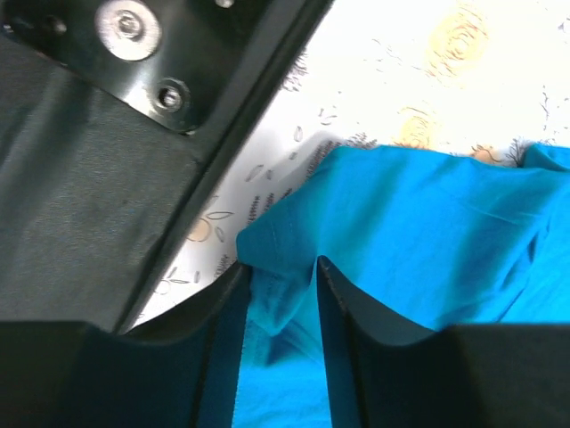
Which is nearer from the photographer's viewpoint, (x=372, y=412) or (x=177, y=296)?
(x=372, y=412)

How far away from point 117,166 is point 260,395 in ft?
0.405

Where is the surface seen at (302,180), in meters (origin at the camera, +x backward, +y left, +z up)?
(-0.148, -0.007, 0.016)

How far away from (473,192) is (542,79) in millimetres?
60

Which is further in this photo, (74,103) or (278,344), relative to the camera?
(278,344)

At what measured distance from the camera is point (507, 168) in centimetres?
16.3

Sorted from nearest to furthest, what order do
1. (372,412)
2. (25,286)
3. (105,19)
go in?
(372,412), (105,19), (25,286)

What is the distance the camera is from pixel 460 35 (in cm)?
14.6

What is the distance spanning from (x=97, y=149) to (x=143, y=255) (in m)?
0.045

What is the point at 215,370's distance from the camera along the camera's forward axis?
8.2 centimetres

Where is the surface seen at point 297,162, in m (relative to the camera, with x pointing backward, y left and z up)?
(-0.146, -0.005, 0.023)

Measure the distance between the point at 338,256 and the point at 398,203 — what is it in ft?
0.116

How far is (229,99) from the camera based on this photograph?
0.451ft

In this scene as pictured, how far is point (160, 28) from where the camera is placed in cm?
11.8

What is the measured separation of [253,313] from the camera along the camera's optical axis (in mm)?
151

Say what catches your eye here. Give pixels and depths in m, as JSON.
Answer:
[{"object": "teal hem", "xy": [285, 241], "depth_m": 0.139}]

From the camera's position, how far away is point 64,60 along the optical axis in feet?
0.383

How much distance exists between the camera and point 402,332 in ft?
0.232
